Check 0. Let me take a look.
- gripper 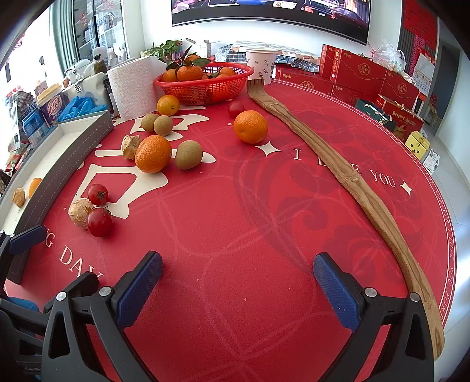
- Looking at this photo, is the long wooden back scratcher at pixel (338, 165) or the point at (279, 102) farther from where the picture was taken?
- The point at (279, 102)
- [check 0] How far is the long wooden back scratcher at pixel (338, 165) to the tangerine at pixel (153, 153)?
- Approx. 0.175 meters
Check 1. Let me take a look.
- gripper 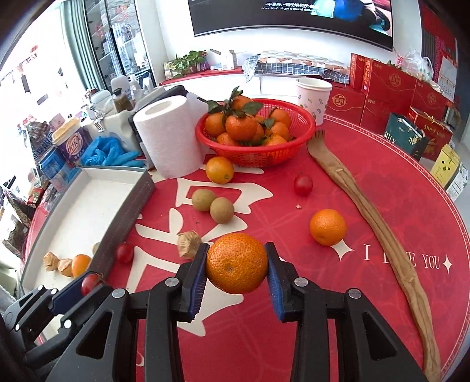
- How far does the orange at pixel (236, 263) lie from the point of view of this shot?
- Approx. 0.091 meters
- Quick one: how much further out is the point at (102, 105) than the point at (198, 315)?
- Approx. 0.098 meters
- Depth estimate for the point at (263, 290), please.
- Approx. 0.144 meters
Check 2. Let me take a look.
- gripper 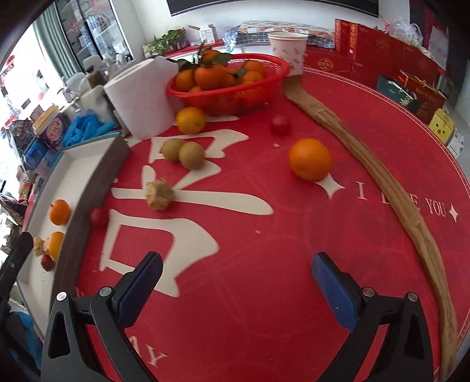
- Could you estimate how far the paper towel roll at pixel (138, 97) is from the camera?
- Approx. 0.171 meters
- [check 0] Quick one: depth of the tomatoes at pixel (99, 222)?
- Approx. 0.110 meters
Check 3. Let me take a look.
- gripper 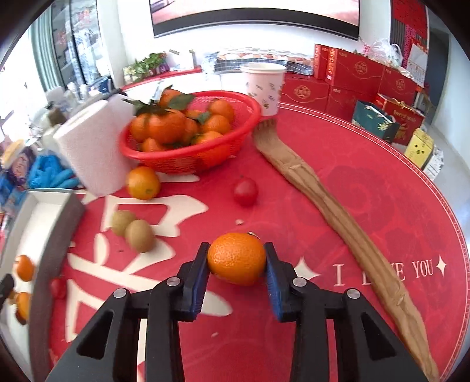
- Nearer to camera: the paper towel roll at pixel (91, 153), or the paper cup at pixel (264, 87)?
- The paper towel roll
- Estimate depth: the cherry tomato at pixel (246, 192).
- Approx. 0.154 meters
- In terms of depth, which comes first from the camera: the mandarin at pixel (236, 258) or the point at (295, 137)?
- The mandarin at pixel (236, 258)
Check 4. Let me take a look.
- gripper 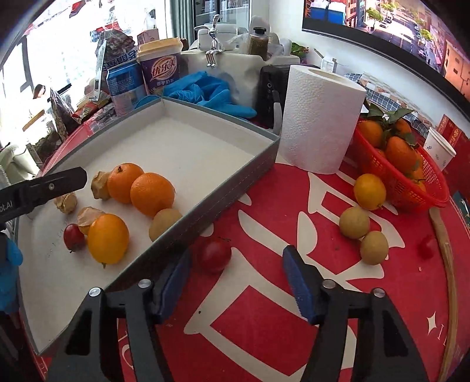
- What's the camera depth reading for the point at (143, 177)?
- Approx. 0.120 meters
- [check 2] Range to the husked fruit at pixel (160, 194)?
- Approx. 0.140 meters
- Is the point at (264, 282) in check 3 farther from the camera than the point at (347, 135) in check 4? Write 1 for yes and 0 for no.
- 0
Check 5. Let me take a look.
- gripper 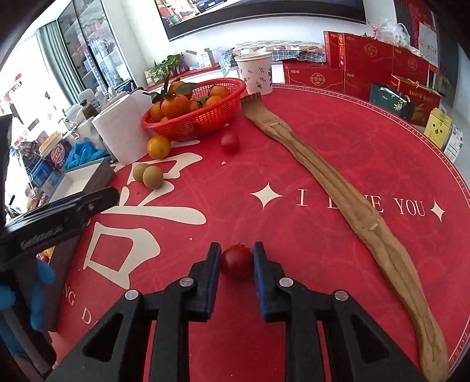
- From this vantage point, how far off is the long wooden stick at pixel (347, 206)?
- Approx. 0.125 meters
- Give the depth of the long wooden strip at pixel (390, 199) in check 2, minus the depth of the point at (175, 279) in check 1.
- 0.041 meters
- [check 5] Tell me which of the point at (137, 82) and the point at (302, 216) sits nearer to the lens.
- The point at (302, 216)
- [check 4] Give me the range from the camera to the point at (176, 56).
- Approx. 0.218 meters
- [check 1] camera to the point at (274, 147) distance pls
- Approx. 0.186 meters
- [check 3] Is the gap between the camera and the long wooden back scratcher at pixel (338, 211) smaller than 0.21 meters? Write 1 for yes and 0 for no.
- 1
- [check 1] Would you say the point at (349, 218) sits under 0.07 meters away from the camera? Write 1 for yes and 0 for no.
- 0
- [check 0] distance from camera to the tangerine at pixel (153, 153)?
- Approx. 0.141 meters
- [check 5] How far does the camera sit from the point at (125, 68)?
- Approx. 1.310 meters
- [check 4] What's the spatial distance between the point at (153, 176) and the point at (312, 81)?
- Approx. 0.146 meters
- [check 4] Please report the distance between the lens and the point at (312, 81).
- Approx. 0.115 meters
